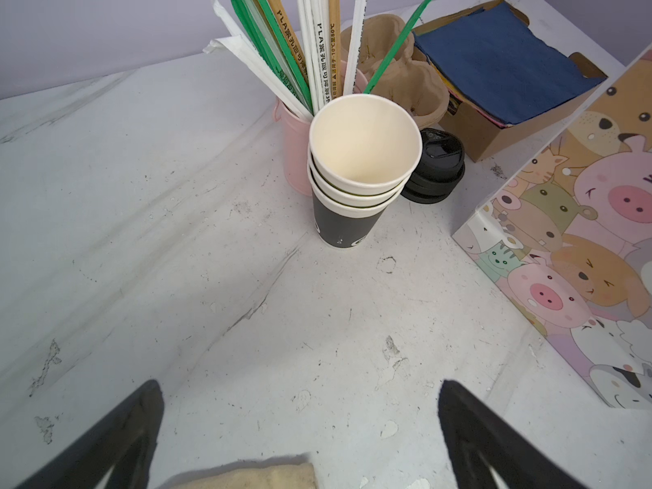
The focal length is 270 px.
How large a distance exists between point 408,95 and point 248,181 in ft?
0.825

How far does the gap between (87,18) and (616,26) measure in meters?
0.940

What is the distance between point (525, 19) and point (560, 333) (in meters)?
0.463

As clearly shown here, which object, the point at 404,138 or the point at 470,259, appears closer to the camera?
the point at 404,138

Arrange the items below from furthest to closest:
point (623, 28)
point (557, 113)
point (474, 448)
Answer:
point (623, 28), point (557, 113), point (474, 448)

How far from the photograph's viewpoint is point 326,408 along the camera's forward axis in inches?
10.49

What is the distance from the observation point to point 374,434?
0.262 metres

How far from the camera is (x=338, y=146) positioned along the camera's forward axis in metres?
0.256

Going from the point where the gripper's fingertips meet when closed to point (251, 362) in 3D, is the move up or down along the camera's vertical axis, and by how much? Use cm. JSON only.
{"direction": "down", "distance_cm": 6.3}

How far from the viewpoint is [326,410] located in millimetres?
266

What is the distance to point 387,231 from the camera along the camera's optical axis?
34.8cm

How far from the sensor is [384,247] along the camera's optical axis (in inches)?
13.36

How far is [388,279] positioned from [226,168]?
254mm

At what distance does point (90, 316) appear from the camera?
279mm

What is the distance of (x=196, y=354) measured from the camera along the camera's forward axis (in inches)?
10.78

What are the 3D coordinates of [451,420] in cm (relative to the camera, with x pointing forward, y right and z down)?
(9.4, 4.1, 5.4)

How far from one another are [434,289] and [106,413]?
0.354 meters

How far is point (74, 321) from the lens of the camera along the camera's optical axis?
275 mm

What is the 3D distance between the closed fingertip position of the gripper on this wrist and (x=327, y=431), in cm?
20.0

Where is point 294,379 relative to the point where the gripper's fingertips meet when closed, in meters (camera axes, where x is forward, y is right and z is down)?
(0.178, -0.025, 0.077)

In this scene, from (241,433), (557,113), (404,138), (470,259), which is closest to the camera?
(404,138)

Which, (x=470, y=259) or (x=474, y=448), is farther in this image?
(x=470, y=259)

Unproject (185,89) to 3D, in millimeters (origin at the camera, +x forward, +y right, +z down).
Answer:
(422, -226, -234)

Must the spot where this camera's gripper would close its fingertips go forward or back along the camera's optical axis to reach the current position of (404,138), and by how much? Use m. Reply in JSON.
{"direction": "forward", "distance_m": 0.136}

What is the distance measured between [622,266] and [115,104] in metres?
0.610

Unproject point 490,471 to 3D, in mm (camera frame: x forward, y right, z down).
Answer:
(85, 48, 62)

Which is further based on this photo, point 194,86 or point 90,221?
point 194,86
